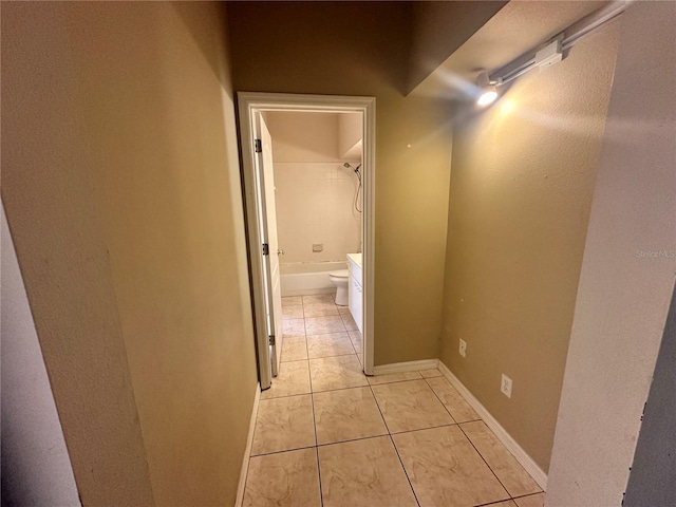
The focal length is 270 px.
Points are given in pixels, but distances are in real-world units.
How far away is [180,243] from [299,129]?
132 inches

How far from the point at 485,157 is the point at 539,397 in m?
1.30

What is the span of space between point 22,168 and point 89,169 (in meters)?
0.09

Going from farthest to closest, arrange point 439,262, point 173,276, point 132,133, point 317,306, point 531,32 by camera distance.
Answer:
point 317,306
point 439,262
point 531,32
point 173,276
point 132,133

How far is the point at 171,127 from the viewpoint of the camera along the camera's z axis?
2.42ft

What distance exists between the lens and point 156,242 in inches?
24.8

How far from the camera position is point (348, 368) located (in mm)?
2236

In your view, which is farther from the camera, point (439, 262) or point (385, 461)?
point (439, 262)

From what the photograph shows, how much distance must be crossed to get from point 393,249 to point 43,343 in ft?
5.85

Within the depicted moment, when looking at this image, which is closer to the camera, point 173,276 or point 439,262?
point 173,276

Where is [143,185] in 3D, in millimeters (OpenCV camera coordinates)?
(-420, -147, 583)

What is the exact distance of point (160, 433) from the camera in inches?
23.0

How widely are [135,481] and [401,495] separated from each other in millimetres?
1256

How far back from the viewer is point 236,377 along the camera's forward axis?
4.33ft

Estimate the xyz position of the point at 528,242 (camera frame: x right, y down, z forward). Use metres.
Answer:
(0.93, -0.05, 1.32)

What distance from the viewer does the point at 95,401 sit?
1.39 ft

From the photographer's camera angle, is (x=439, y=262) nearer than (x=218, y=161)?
No

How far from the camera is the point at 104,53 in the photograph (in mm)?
472

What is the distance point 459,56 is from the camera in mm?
1286

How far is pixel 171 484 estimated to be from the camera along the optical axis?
0.63 meters

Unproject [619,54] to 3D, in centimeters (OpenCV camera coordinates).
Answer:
(59, -42, 57)

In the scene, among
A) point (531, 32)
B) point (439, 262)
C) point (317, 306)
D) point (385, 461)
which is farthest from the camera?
point (317, 306)

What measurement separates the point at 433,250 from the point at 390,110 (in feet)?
3.34
